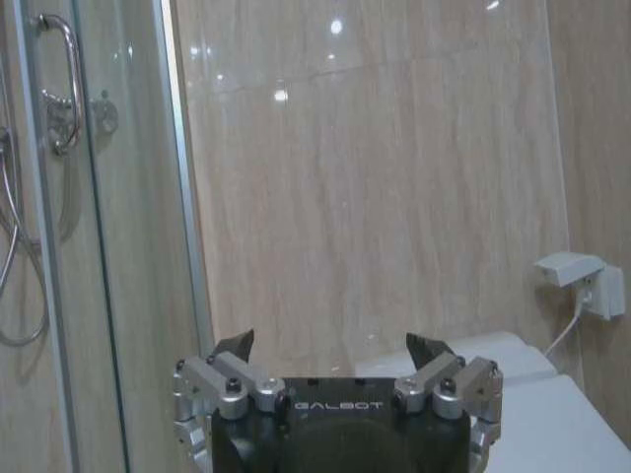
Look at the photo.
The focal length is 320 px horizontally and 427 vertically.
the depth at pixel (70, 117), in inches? 19.4
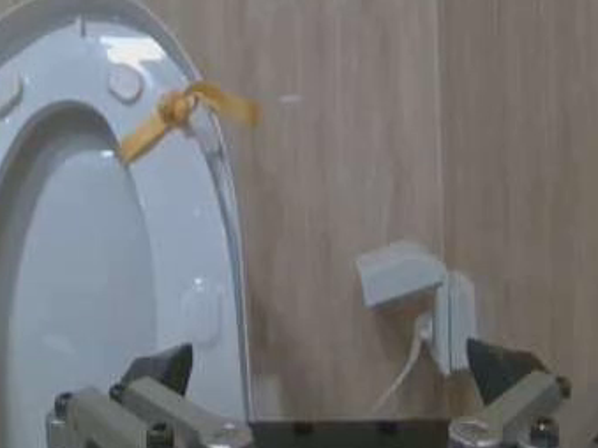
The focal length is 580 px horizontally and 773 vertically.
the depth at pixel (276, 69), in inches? 35.8
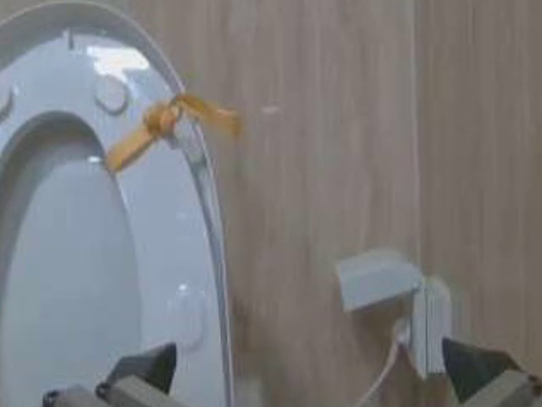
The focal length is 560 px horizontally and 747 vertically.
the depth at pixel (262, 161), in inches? 36.2
